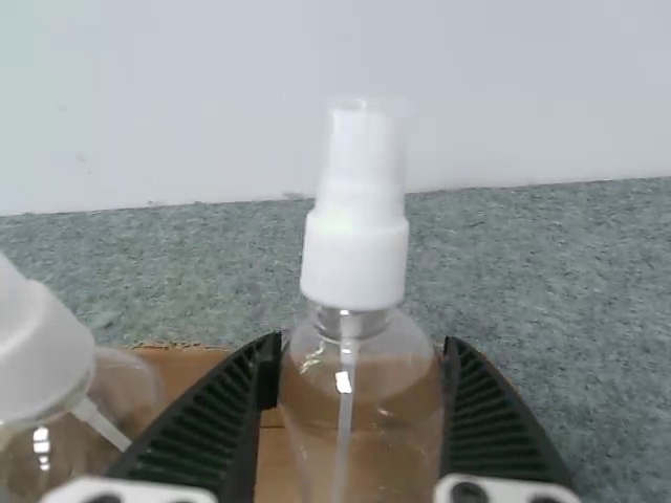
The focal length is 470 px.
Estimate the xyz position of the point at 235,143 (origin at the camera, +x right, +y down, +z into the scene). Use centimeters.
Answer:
(-6.9, -6.9, 29.8)

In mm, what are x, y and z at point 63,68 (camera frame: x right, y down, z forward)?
(-160, -104, 269)

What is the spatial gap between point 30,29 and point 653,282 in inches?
14.29

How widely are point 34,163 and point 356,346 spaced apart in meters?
0.286

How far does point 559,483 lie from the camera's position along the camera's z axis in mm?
82

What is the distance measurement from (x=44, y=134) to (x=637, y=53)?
354 mm

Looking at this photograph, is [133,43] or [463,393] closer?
[463,393]

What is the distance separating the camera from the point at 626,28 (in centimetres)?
25.9

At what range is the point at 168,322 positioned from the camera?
0.252 metres

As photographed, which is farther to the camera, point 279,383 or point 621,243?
point 621,243

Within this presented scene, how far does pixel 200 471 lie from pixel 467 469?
4.8cm

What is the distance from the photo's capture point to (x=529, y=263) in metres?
0.269

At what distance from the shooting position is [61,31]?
257 mm

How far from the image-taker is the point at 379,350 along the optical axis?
120 millimetres

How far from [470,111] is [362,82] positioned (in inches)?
2.70

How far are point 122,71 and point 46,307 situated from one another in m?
0.199

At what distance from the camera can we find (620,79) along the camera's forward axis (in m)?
0.276

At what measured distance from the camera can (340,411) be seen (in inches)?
4.75

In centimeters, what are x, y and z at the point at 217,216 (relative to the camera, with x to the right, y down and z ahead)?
(-8.6, -2.4, 31.7)

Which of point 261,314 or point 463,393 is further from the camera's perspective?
point 261,314

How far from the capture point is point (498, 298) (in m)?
0.251
